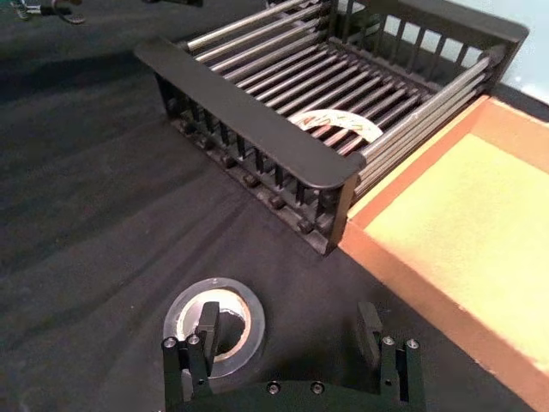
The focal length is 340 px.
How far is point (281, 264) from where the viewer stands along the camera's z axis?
9.76 inches

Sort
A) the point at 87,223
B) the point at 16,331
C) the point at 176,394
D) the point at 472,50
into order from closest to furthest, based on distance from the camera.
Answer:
the point at 176,394 → the point at 16,331 → the point at 87,223 → the point at 472,50

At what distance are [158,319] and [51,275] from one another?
0.092 m

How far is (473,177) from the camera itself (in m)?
0.297

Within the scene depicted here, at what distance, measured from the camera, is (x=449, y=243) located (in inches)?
10.08

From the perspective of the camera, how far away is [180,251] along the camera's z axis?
0.838ft

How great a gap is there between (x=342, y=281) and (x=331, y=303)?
0.062 ft

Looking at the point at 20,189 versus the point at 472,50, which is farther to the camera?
the point at 472,50

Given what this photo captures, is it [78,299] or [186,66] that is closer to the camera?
[78,299]

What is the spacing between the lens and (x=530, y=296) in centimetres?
23.0

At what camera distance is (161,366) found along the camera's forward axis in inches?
8.09

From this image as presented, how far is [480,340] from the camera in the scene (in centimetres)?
19.1

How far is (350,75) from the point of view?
386mm

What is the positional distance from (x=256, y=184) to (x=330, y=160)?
0.366 ft

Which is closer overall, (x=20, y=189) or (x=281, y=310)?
(x=281, y=310)

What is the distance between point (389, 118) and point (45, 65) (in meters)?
0.426

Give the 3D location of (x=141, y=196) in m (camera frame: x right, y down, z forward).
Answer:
(-0.116, -0.012, 0.289)

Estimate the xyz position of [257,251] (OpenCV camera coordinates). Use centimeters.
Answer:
(-1.4, 3.0, 25.5)

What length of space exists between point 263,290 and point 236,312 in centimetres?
2.5

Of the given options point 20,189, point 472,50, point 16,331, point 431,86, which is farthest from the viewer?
point 472,50

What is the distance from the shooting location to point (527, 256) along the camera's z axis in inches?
9.78

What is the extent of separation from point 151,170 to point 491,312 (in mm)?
291

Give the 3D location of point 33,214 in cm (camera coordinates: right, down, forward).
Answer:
(-20.3, 0.3, 27.9)
